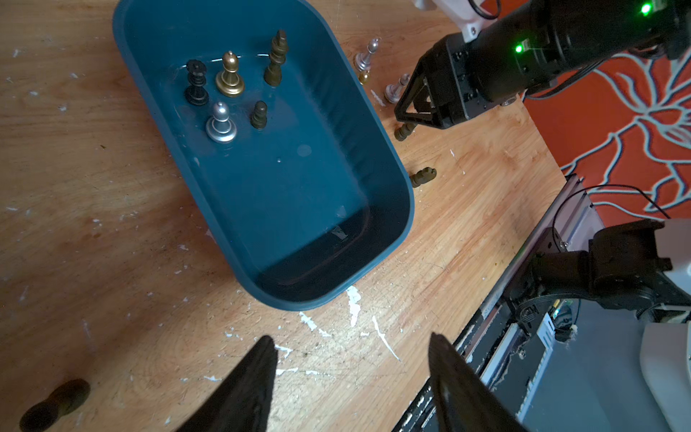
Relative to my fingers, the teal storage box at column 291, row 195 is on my left.
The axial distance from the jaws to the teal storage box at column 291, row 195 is 16 centimetres.
